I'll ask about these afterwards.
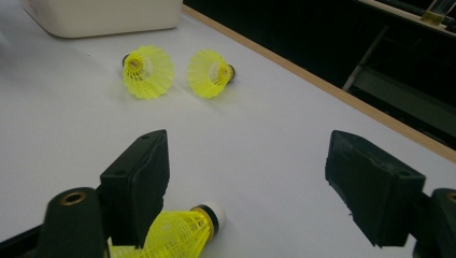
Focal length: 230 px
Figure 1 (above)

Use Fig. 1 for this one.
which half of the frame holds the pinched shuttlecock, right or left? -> left
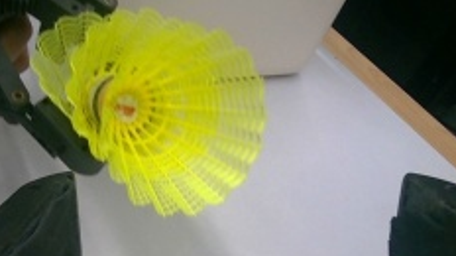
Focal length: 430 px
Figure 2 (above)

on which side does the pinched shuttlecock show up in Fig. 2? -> left
